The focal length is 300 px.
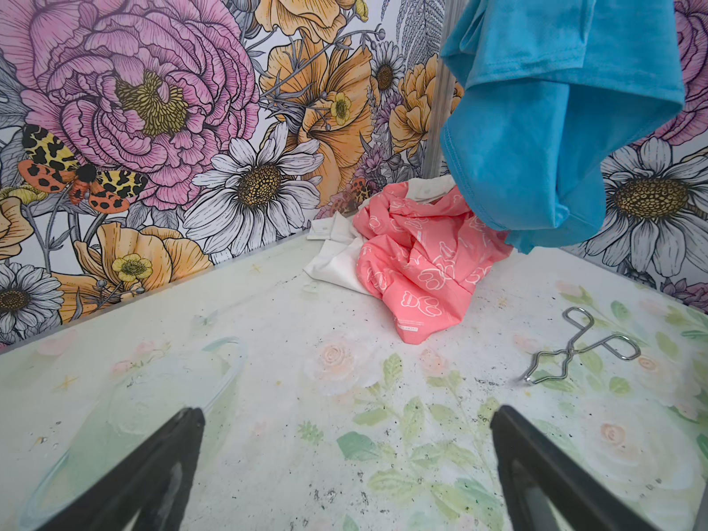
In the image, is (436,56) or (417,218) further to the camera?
(436,56)

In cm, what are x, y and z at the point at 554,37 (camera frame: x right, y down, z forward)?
(16.6, -17.7, 24.5)

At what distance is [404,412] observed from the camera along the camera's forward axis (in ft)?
1.322

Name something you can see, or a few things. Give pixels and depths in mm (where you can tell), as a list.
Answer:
- blue cloth [554, 115]: 255 mm
- coral-pink printed cloth [421, 262]: 468 mm
- white cloth [338, 257]

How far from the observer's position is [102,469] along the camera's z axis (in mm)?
348

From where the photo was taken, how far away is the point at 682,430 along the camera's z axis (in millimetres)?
388

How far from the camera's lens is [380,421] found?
0.393 metres

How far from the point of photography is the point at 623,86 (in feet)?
0.767

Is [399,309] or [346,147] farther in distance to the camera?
[346,147]

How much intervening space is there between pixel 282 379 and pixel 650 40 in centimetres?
50.0

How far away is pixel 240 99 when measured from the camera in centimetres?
55.1

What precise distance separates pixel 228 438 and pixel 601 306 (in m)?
0.639

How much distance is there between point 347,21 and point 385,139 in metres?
0.274

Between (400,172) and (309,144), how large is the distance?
34.3cm

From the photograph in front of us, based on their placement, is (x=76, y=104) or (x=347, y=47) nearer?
(x=76, y=104)

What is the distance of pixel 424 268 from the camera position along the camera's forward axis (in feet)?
1.526

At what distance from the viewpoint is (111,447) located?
1.199 feet

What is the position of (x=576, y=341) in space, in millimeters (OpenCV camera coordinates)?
(358, 113, 490)
